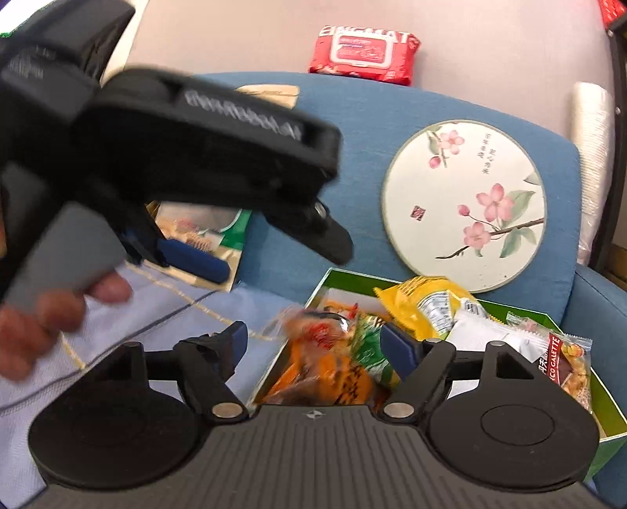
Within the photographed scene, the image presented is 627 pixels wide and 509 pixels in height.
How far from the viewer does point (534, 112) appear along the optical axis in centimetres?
34.5

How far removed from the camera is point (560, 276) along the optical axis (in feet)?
0.915

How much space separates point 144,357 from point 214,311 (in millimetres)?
243

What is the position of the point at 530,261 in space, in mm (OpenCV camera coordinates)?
(248, 7, 275)

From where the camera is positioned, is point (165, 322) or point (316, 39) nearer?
point (165, 322)

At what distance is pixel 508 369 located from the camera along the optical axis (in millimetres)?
72

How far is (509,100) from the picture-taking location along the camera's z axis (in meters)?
0.357

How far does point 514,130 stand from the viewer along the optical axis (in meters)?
0.315

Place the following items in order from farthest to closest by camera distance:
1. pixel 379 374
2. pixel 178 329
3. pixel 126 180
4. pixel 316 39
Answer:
pixel 316 39 > pixel 178 329 > pixel 379 374 > pixel 126 180

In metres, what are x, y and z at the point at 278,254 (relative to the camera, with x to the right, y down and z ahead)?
(-0.052, -0.001, 0.385)

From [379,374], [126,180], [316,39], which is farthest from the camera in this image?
[316,39]

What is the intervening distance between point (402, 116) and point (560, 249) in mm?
278

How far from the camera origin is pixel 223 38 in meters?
0.476

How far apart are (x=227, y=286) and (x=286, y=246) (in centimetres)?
9.3

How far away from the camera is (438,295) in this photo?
0.694 feet

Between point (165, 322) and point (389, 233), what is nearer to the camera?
point (165, 322)

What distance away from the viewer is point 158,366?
0.077 meters

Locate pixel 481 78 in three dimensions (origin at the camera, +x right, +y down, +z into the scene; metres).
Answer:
(0.274, -0.295, 0.365)

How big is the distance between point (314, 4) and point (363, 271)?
1.701 ft

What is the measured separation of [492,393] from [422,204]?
0.950 ft

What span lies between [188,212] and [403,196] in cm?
26.8

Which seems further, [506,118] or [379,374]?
[506,118]

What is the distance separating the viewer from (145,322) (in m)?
0.251
